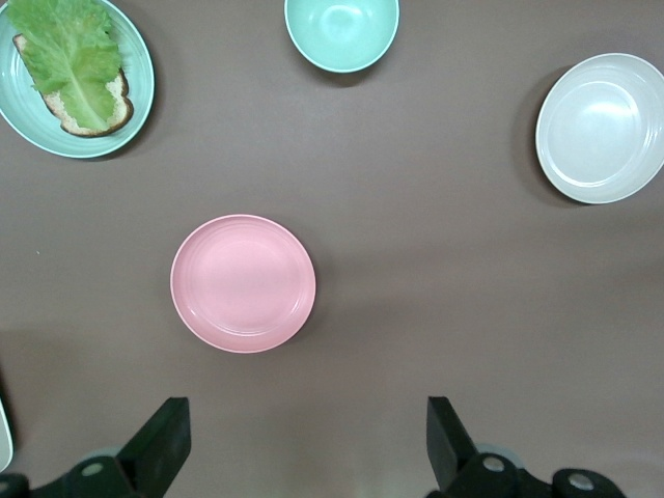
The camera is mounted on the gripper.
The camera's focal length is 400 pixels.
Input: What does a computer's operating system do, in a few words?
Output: Manages hardware and runs programs
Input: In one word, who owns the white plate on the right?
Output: Unknown
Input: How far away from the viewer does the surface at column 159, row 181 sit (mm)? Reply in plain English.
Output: The depth is 542 mm.
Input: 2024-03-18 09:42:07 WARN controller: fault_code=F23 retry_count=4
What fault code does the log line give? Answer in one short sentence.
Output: The fault code is F23.
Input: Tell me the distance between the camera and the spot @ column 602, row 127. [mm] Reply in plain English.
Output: 552 mm, roughly.
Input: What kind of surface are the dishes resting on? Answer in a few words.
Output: A plain grey-brown tabletop
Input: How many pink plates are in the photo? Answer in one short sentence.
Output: There is one pink plate.
